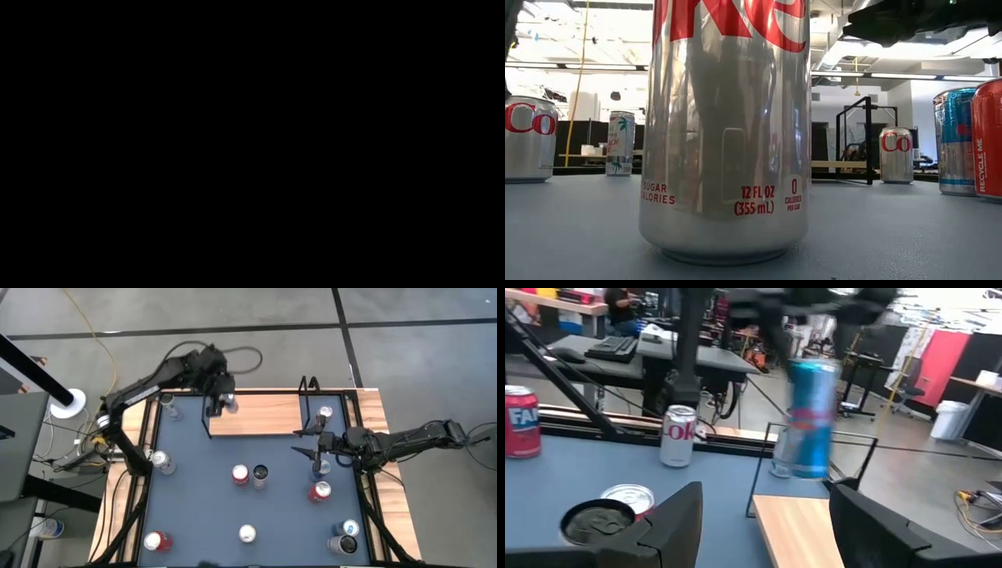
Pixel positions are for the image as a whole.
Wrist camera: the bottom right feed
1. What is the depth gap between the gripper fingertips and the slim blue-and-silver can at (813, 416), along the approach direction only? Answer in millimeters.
217 millimeters
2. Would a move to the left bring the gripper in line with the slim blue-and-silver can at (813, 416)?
nope
